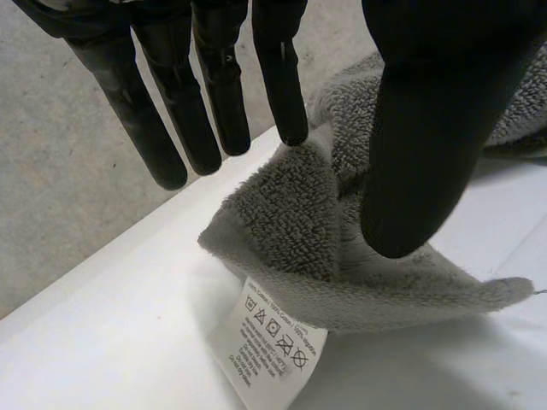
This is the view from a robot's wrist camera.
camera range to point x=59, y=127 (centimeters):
51
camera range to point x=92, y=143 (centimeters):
54
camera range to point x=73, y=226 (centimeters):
54
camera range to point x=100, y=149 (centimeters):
54
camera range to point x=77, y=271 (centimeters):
53
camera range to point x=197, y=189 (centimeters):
56
